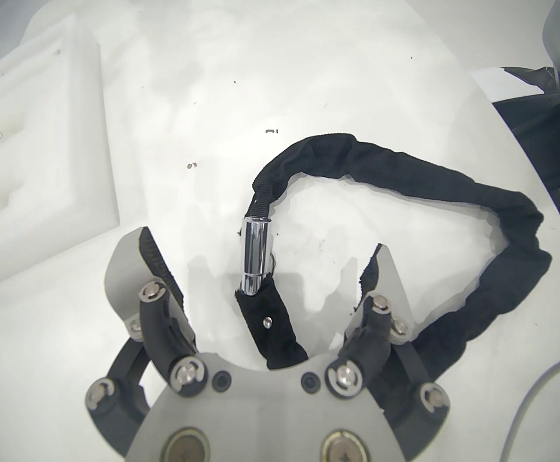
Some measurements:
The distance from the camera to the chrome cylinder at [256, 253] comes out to 128 mm.
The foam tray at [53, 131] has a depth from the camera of 177 mm.
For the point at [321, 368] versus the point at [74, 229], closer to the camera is the point at [321, 368].
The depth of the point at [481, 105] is 177 mm.
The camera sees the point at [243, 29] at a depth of 237 mm.
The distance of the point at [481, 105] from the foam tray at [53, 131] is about 399 mm.
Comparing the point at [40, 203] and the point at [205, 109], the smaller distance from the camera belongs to the point at [40, 203].
